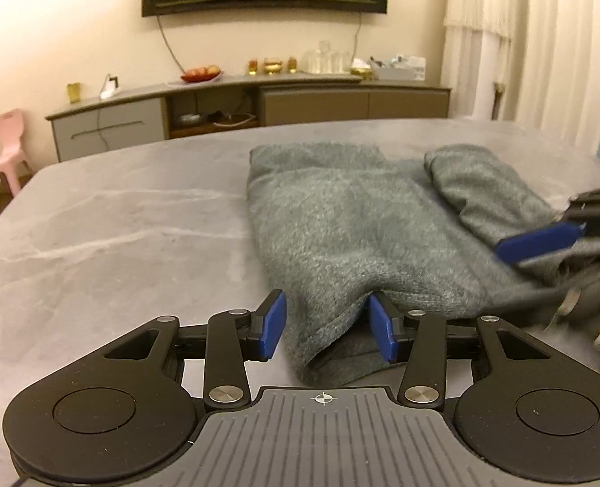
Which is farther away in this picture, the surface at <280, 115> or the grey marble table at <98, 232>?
The surface at <280, 115>.
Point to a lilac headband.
Not visible.
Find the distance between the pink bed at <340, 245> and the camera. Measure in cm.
No pink bed in view.
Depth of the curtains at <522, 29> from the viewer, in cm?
Approx. 139 centimetres.
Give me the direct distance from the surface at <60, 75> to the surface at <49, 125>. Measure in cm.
Approx. 33 centimetres.
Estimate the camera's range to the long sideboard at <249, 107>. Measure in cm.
Approx. 172 centimetres.
